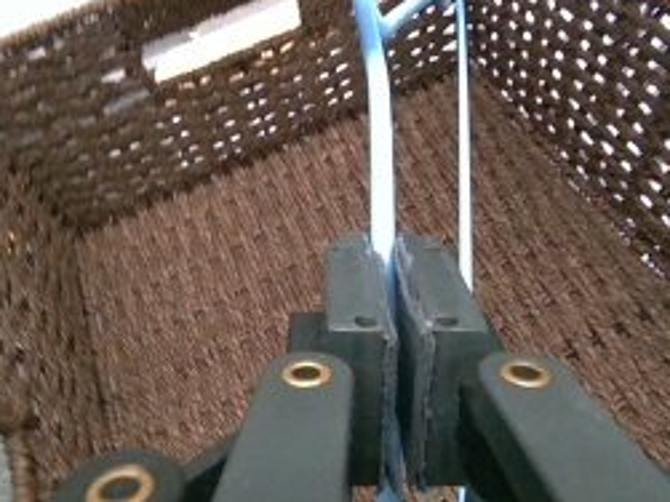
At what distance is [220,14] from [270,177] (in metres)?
0.090

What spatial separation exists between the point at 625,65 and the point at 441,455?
0.193 metres

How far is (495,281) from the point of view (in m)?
0.267

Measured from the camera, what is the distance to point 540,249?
271mm

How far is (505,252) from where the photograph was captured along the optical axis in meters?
0.274

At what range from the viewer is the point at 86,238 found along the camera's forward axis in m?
0.318

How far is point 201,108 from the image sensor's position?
0.300 meters

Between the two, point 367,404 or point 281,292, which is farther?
point 281,292

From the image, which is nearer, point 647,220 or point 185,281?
point 647,220

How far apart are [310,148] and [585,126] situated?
0.144 m

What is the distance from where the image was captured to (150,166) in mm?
314

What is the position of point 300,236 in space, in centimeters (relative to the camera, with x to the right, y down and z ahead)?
(-1.8, -0.8, 29.9)

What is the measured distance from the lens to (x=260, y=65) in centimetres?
29.5

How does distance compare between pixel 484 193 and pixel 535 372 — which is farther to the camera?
pixel 484 193

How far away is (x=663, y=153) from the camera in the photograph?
0.219 m

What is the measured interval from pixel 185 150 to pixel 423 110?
135 millimetres

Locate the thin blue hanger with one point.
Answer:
(377,129)

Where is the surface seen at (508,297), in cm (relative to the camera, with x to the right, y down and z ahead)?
(7.8, 2.1, 26.1)
